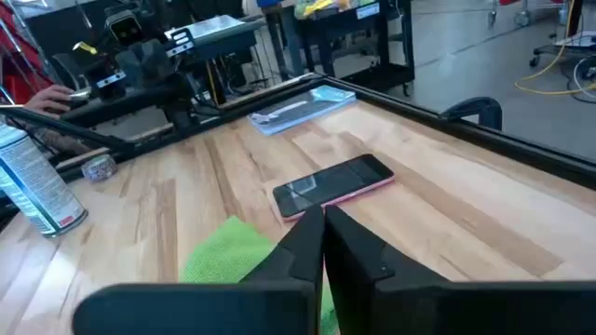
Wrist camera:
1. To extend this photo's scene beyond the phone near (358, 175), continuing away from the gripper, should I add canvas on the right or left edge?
Right.
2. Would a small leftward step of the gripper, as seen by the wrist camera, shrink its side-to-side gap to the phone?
No.
